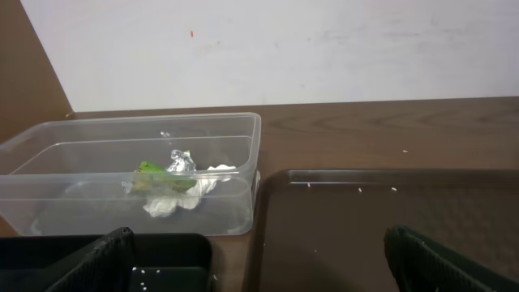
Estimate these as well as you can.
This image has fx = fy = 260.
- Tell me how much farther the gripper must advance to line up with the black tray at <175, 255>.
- Close to 0.120 metres.
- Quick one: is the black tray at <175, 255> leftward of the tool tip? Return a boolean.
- True
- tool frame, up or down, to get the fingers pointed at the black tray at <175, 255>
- It's down.
